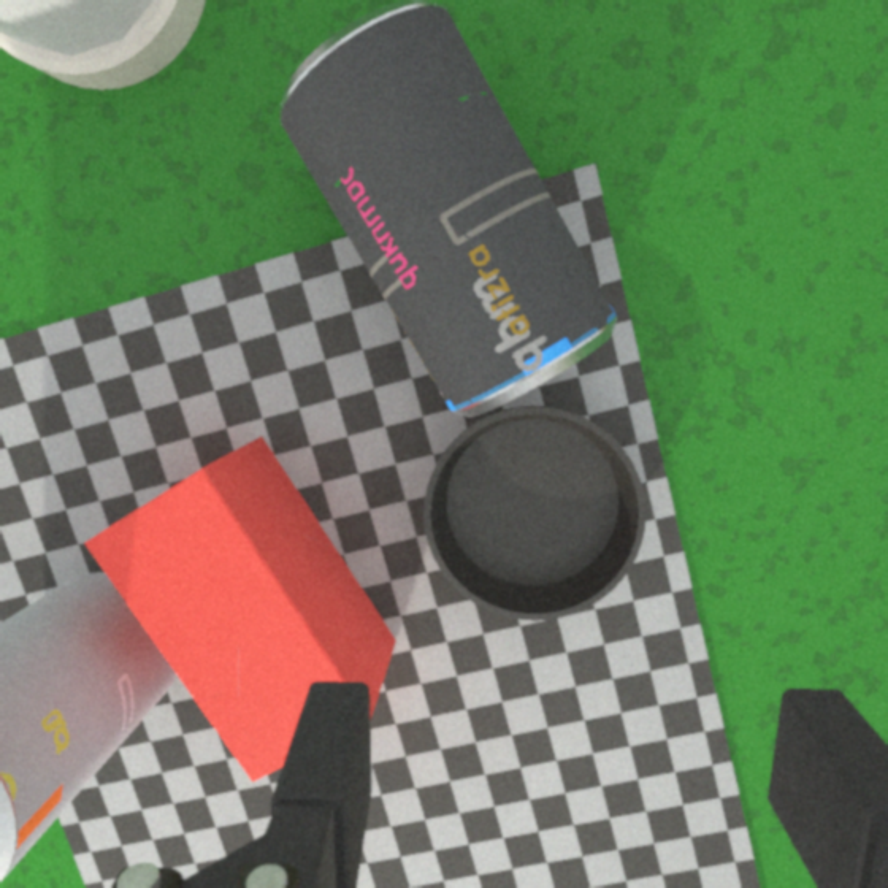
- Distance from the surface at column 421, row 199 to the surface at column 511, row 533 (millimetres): 141
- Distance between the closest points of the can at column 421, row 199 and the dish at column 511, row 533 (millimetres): 5
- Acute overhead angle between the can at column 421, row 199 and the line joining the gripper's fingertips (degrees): 59
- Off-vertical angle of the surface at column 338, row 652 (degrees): 0
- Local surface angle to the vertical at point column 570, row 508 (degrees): 90
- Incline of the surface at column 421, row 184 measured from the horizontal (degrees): 3
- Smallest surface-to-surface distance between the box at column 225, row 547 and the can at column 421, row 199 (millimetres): 78
